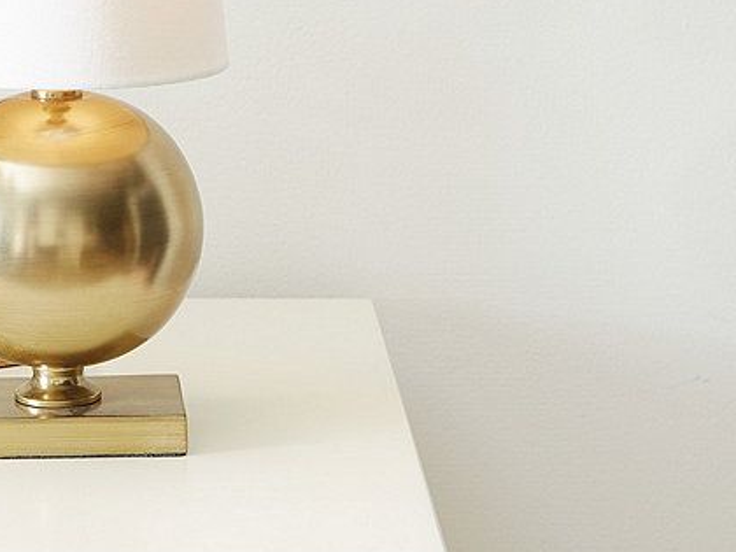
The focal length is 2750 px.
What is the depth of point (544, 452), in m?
1.826
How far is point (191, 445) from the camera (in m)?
1.490
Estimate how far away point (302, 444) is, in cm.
149.1
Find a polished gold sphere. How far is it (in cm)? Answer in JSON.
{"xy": [56, 235], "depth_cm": 143.7}
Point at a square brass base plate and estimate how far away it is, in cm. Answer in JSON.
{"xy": [60, 431], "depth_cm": 147.2}
